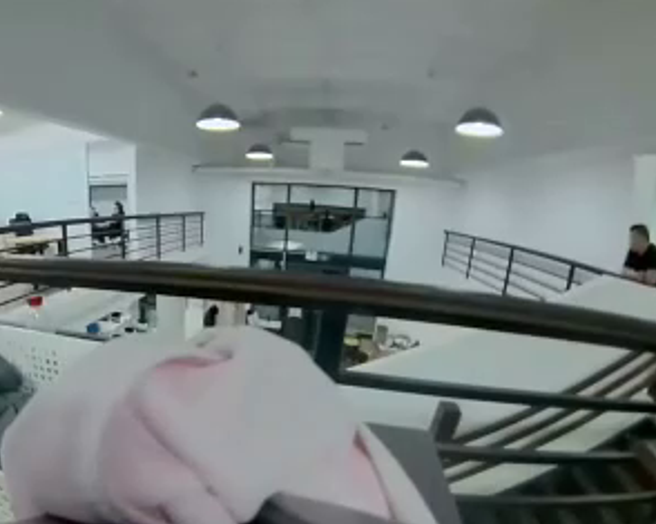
depth of the spot at pixel <309, 18>
Answer in feet. Use a full sentence.
Answer:
The camera is separated from the spot at pixel <309, 18> by 11.8 feet.
Where along the depth axis is the spot at pixel <358, 27>, counting from the camera (feet)? Use a full sentence.
Answer:
The spot at pixel <358, 27> has a depth from the camera of 12.4 feet.
distance from the spot at pixel <134, 137> to the spot at pixel <309, 18> (feet)? Use a full sentence.
Answer:
A straight line from the spot at pixel <134, 137> to the spot at pixel <309, 18> would be 9.1 feet long.
The spot at pixel <5, 88> is how far from the spot at pixel <492, 128> (feet)? Use a full sentence.
Answer:
In the real scene, the spot at pixel <492, 128> and the spot at pixel <5, 88> are separated by 16.4 feet, point to point.
Estimate the camera's range to the spot at pixel <492, 128>. Answer in feet. Use a full sentence.
Answer:
Along the camera's viewing axis, the spot at pixel <492, 128> is 13.0 feet out.
The spot at pixel <90, 101> — depth (feet)? Use a full sentence.
Answer:
The camera is separated from the spot at pixel <90, 101> by 10.2 feet.
